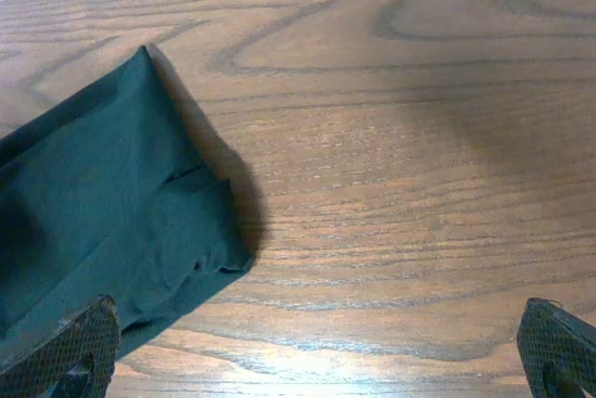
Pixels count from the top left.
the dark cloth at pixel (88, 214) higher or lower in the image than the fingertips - higher
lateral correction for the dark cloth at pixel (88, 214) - left
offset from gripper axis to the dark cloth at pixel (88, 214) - left: 0.184 m, down: 0.086 m
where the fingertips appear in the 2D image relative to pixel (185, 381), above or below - above
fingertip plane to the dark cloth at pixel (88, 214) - 0.210 m
